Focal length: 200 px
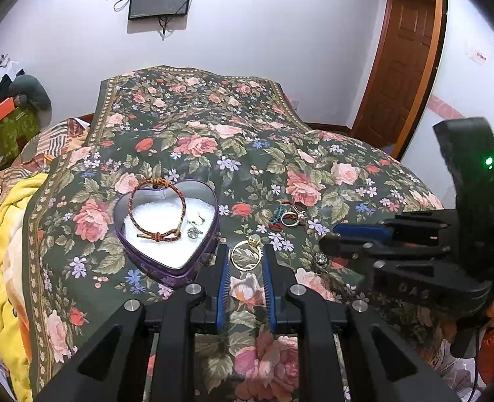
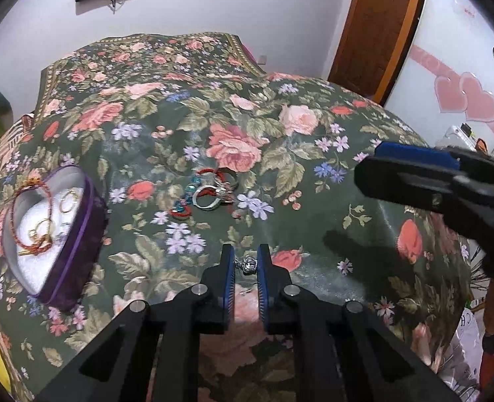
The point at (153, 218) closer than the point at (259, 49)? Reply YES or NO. YES
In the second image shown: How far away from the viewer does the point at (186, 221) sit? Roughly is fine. ~5 in
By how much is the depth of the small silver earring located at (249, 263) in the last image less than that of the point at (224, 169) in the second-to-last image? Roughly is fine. 5 in
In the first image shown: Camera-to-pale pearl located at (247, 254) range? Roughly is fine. ~7 in
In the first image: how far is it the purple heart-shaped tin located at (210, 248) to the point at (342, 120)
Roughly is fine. ~96 in
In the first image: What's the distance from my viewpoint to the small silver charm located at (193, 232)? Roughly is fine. ~7 in
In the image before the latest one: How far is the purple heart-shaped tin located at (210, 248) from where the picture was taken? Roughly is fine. ~7 in
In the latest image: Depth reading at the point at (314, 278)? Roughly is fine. ~5 in
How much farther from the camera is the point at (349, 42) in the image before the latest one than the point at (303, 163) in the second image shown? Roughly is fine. 47 in
